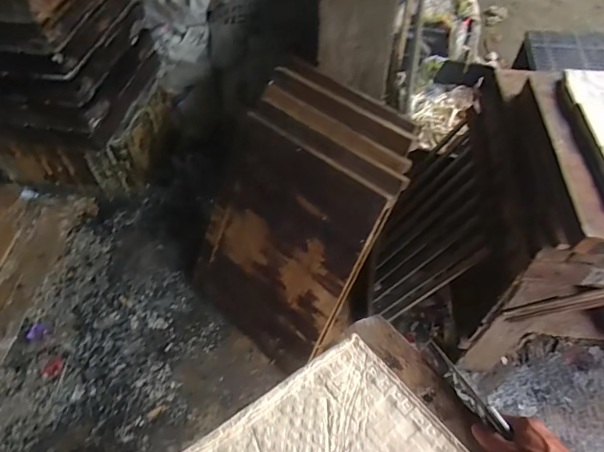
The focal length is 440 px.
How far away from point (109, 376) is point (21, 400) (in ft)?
0.85

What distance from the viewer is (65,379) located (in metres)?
1.35

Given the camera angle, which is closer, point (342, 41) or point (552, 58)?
point (342, 41)

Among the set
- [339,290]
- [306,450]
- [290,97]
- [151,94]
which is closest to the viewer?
[306,450]

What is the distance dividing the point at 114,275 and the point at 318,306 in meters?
0.82

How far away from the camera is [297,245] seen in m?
1.19

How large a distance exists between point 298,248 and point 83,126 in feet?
2.63

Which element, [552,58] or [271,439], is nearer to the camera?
[271,439]

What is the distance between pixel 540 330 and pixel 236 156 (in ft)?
3.24

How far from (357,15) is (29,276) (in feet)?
4.54

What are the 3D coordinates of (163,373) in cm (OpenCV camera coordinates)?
(-42.3, 45.2, 134.4)

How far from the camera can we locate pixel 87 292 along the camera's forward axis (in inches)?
60.66

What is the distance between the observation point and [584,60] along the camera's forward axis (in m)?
1.92

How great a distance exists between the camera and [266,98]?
1268 millimetres

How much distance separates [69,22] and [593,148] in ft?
4.44

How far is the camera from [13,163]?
5.694 feet

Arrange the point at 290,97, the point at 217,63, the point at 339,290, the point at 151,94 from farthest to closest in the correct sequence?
the point at 217,63
the point at 151,94
the point at 290,97
the point at 339,290

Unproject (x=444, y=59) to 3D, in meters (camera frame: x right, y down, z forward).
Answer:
(0.602, -0.704, 1.859)

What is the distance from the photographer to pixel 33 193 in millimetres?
1777

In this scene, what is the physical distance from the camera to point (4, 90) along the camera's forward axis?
136.6cm

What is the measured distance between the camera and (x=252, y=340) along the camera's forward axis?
1369 millimetres

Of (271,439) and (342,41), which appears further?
(342,41)

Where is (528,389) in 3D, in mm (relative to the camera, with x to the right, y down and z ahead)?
(680, 491, 1320)
